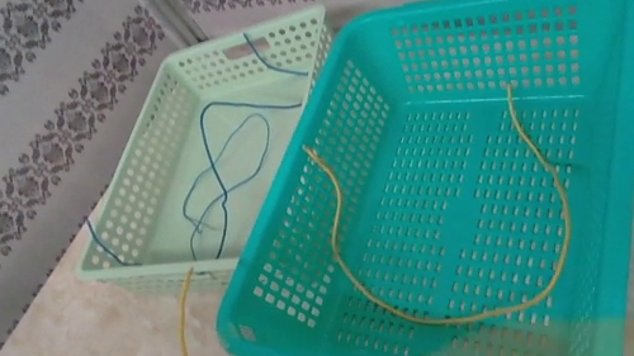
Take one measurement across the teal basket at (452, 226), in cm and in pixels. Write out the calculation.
True size ≈ 25.7 cm
Edges: (276, 178), (631, 204)
Size in the image = √((631 − 276)² + (204 − 178)²) = 356 px
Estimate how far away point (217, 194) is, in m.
0.61
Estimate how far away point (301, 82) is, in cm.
65.4
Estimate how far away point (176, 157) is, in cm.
67.9
